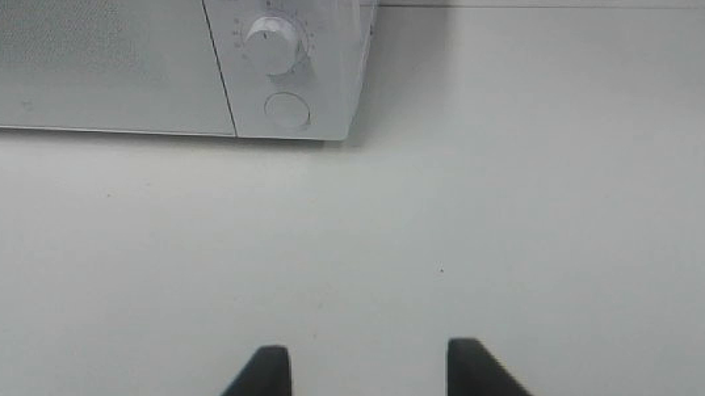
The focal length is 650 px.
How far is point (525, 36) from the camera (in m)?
0.64
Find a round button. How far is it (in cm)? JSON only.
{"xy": [285, 109], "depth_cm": 50.8}
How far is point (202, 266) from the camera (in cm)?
46.2
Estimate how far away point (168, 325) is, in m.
0.43
